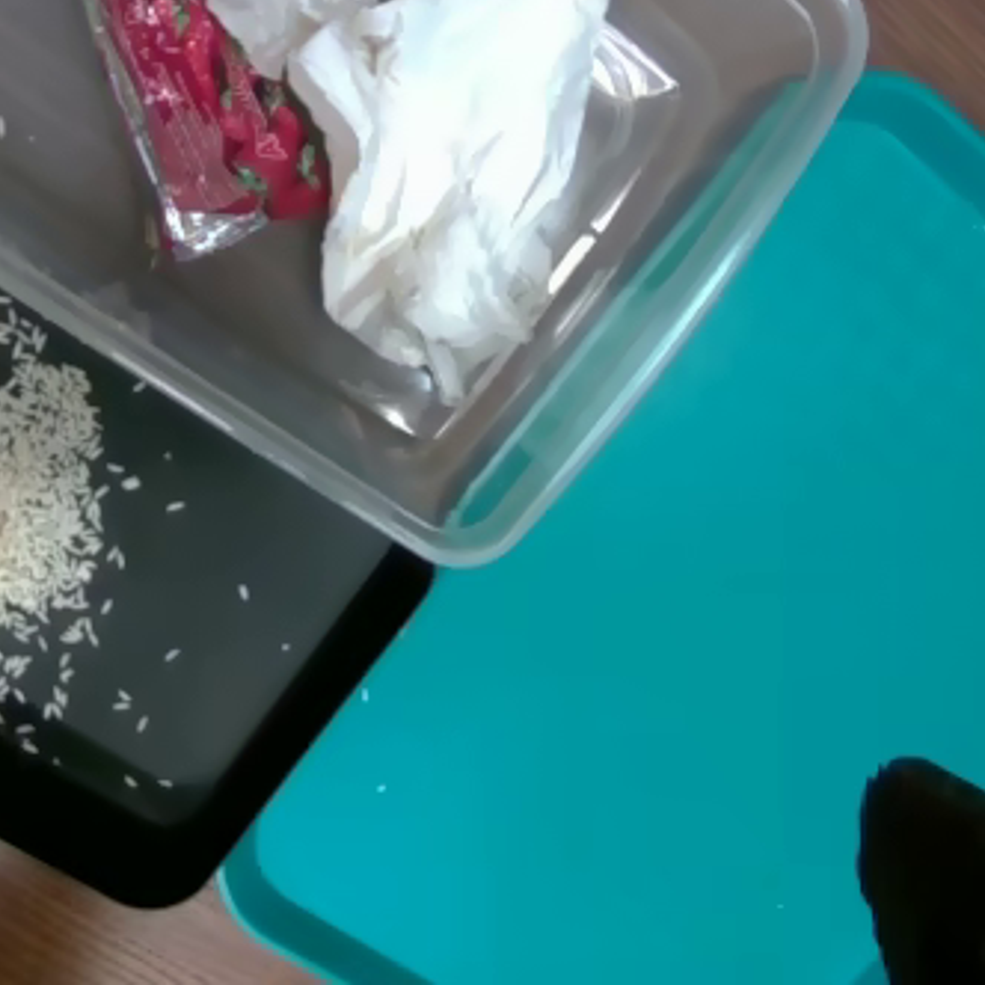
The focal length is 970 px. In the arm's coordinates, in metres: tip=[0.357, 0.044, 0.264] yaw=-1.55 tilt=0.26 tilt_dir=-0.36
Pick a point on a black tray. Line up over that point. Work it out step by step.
Black tray: at (143, 847)
Where the gripper would land: (332, 393)
Error right in the picture ≈ -0.078 m
Error up in the picture ≈ -0.183 m
Picture right, in the arm's axes = (cos(yaw), sin(yaw)) = (cos(-1.55), sin(-1.55)) = (0.021, -1.000)
Picture up, in the arm's axes = (-sin(yaw), cos(yaw)) = (1.000, 0.021)
Move = error right × picture right + error up × picture up = -0.078 × (0.021, -1.000) + (-0.183) × (1.000, 0.021) = (-0.185, 0.074) m
Goal = tip + move = (0.357, 0.044) + (-0.185, 0.074) = (0.172, 0.118) m
Length of the move = √((-0.185)² + 0.074²) = 0.199 m
Lined up before moving (within 0.02 m)? 0.199 ≥ 0.02, so no
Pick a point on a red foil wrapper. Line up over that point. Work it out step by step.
Red foil wrapper: at (229, 152)
Where the gripper would land: (332, 393)
Error right in the picture ≈ -0.033 m
Error up in the picture ≈ 0.083 m
Picture right, in the arm's axes = (cos(yaw), sin(yaw)) = (cos(-1.55), sin(-1.55)) = (0.021, -1.000)
Picture up, in the arm's axes = (-sin(yaw), cos(yaw)) = (1.000, 0.021)
Move = error right × picture right + error up × picture up = -0.033 × (0.021, -1.000) + 0.083 × (1.000, 0.021) = (0.082, 0.035) m
Goal = tip + move = (0.357, 0.044) + (0.082, 0.035) = (0.439, 0.079) m
Length of the move = √(0.082² + 0.035²) = 0.089 m
Lined up before moving (within 0.02 m)? 0.089 ≥ 0.02, so no
